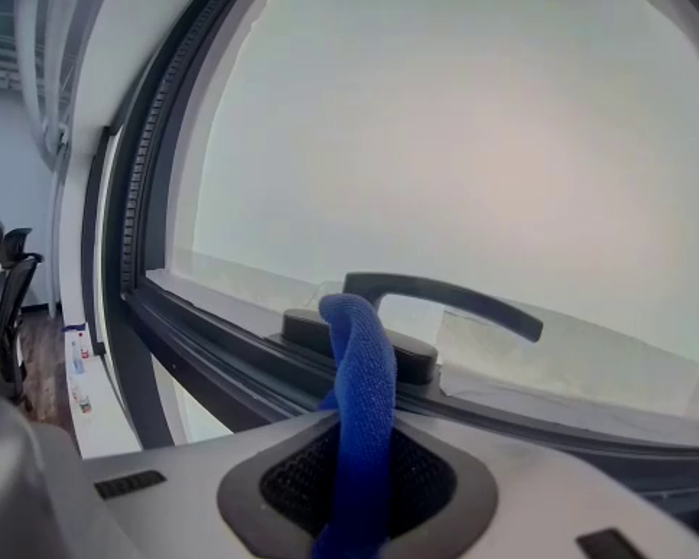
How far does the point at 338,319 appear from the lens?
4.21 inches

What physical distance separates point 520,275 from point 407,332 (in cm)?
9.1

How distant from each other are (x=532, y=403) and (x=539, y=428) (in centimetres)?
2.6

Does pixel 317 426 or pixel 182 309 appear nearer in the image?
pixel 317 426

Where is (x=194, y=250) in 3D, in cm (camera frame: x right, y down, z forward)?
(-23.7, -4.9, 29.9)

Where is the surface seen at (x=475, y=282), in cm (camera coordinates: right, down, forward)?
(8.6, 0.0, 13.6)

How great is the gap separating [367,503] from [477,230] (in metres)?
0.17

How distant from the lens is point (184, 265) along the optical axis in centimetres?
31.6

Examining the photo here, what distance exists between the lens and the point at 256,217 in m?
0.23

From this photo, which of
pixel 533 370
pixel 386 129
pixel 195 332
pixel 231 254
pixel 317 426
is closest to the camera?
pixel 317 426

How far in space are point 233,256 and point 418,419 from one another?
0.26m

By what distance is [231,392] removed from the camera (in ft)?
0.44

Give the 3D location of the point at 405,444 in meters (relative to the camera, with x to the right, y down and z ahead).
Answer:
(0.020, 0.061, 0.066)

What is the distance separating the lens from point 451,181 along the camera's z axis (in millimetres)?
142

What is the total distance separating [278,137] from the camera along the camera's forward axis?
21.8cm

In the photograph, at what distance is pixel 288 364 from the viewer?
136 millimetres

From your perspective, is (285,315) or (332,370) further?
(285,315)

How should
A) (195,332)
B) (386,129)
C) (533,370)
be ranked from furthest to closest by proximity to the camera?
(195,332) → (386,129) → (533,370)

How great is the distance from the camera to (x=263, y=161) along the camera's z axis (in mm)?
228

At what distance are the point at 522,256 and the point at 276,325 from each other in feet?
0.65

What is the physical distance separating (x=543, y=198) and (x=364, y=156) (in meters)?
0.14

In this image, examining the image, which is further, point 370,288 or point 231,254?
point 231,254

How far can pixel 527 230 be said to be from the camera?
119 mm
